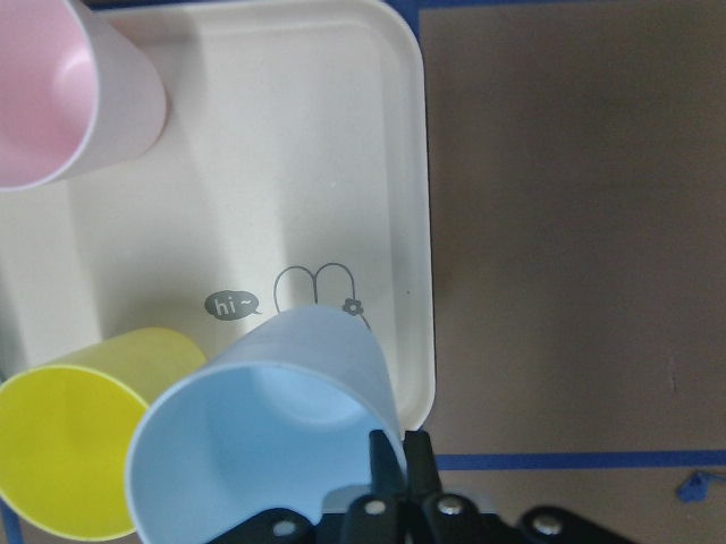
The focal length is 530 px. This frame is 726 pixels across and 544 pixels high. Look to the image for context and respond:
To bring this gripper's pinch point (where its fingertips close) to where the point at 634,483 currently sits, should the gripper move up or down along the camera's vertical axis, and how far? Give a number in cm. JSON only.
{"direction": "down", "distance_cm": 5.9}

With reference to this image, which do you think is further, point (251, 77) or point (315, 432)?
point (251, 77)

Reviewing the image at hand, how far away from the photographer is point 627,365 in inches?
10.93

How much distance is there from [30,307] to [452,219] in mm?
226

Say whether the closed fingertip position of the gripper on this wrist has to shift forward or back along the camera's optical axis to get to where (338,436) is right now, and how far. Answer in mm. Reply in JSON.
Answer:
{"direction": "forward", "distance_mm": 48}

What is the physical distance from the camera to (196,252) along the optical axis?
270 mm

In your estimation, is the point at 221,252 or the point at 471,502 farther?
the point at 221,252

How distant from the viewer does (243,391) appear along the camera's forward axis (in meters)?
0.20

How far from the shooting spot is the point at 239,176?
10.27 inches

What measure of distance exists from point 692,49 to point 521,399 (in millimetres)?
189

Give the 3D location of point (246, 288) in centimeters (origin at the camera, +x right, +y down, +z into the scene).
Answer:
(-6.2, 0.7, 27.4)

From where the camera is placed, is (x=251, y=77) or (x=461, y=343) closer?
(x=251, y=77)

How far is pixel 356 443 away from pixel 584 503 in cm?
17.2

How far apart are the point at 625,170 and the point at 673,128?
1.12 inches

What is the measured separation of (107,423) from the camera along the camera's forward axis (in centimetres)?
25.7

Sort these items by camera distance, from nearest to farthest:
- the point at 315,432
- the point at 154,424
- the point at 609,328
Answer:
the point at 154,424 < the point at 315,432 < the point at 609,328

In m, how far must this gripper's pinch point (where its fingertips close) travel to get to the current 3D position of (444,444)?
0.14

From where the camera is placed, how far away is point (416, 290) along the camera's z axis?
26.9 cm

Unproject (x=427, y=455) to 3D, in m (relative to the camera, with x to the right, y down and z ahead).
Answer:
(0.016, 0.048, 0.140)

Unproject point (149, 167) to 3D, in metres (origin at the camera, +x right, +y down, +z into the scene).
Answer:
(-0.107, -0.053, 0.261)

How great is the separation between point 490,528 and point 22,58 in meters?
0.25

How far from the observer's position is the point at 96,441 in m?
0.25

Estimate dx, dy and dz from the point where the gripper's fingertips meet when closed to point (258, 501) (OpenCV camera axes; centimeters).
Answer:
(-4.9, 1.9, 1.8)

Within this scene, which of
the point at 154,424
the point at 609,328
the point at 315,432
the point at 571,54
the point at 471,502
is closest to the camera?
the point at 471,502

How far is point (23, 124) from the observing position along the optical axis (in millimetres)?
227

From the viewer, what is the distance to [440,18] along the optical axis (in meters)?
0.24

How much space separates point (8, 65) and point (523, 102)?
22.7 cm
